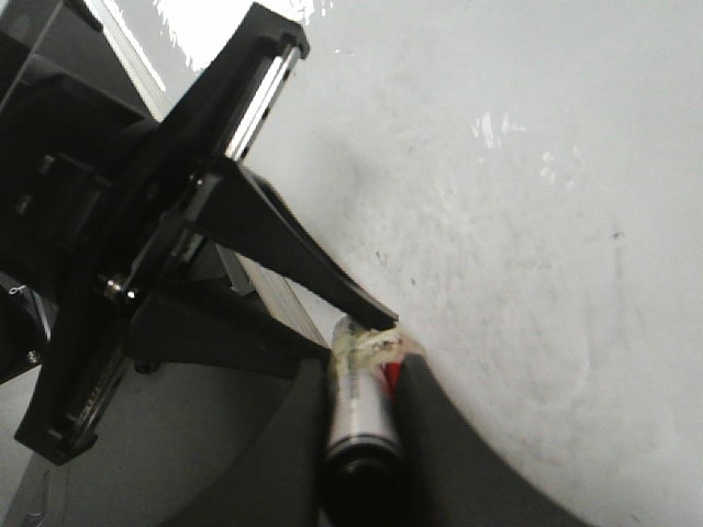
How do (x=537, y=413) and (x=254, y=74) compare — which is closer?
(x=254, y=74)

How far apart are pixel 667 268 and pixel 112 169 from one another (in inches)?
6.75

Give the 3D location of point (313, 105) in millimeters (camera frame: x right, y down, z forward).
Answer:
(-24, -83, 306)

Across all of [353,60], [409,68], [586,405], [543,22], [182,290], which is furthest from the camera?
[353,60]

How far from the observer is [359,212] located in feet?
0.891

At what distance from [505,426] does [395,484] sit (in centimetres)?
15.3

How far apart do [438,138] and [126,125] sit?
0.428 feet

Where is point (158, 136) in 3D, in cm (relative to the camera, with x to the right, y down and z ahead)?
(-5.9, -3.4, 16.1)

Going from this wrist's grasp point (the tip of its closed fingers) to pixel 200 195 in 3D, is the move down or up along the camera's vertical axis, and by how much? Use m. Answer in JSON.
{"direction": "up", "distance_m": 0.048}

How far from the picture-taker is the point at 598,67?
192 mm

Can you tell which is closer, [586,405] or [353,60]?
[586,405]

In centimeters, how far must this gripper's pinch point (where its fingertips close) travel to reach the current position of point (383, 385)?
2.2

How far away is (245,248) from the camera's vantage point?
6.25 inches

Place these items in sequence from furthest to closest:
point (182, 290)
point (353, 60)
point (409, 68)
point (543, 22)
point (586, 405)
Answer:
point (353, 60) → point (409, 68) → point (543, 22) → point (586, 405) → point (182, 290)

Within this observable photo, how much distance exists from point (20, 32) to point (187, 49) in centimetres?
29.3

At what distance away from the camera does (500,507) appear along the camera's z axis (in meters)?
0.062

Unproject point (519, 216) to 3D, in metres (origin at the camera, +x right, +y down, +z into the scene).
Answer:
(0.063, -0.014, 0.209)

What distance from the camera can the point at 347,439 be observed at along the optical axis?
81mm

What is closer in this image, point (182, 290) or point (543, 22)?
point (182, 290)

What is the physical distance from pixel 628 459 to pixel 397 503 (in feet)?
0.473

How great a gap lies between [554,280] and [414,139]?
9.3 centimetres

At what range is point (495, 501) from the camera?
0.063m

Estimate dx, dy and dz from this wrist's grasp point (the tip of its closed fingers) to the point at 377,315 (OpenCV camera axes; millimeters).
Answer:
(6, -13, 43)

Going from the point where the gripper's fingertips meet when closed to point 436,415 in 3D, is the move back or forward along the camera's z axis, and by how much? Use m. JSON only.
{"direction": "back", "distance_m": 0.031}

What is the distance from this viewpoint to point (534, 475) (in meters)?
0.197

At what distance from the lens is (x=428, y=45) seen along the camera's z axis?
248 millimetres

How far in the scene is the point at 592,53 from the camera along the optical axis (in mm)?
194
